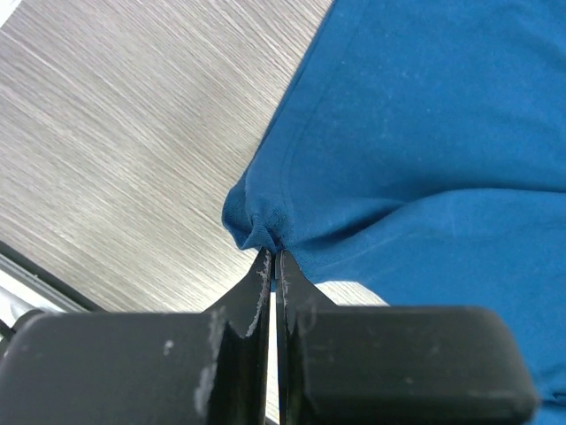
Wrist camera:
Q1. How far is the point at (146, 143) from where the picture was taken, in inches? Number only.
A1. 11.2

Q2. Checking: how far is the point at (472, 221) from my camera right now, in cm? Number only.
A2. 32.0

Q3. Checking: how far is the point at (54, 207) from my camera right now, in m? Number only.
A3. 0.281

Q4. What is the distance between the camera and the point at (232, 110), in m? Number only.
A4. 0.290

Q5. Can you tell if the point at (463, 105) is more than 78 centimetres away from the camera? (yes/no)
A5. no

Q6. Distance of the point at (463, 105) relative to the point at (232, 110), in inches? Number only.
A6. 8.2

